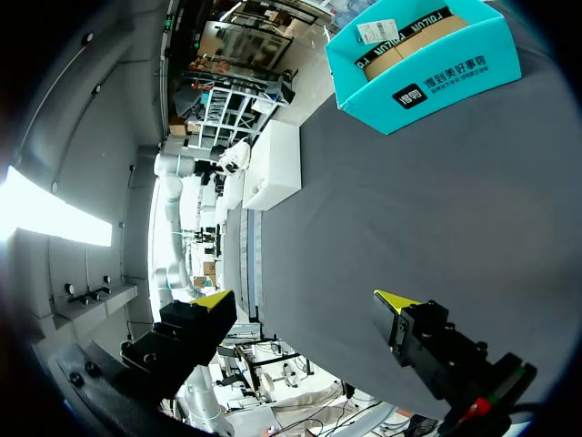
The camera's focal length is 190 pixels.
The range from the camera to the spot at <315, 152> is 66.8 centimeters.
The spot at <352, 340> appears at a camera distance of 44.3 centimeters.
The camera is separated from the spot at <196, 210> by 368.1 centimeters.
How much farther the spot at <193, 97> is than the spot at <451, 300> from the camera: 215.7 centimeters.
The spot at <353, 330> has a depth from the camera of 44.8 centimeters.
